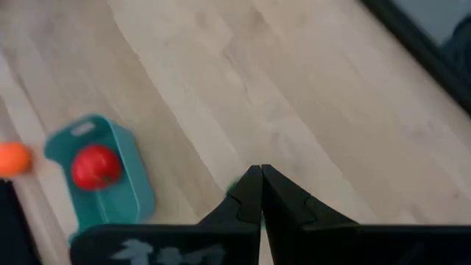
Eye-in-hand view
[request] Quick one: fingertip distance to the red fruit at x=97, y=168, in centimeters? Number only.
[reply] 26.6
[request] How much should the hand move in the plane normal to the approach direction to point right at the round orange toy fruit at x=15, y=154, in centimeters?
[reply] left 33.9 / down 9.7
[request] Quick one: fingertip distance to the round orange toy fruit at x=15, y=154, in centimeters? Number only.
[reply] 41.5
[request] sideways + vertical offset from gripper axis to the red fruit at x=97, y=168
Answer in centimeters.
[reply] left 18.6 / down 9.1
